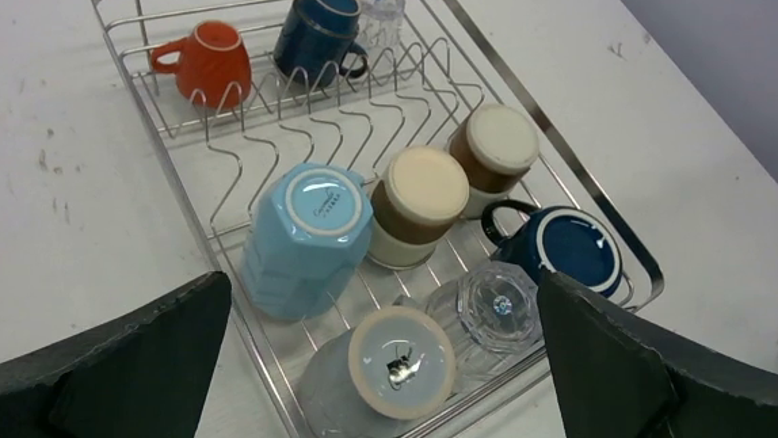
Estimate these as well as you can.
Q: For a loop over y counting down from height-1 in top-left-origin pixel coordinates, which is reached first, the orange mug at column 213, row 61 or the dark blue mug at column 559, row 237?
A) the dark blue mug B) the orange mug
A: A) the dark blue mug
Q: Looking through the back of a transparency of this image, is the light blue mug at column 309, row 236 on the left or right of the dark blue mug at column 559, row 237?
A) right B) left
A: A) right
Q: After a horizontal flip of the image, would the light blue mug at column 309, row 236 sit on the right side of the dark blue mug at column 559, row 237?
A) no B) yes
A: B) yes
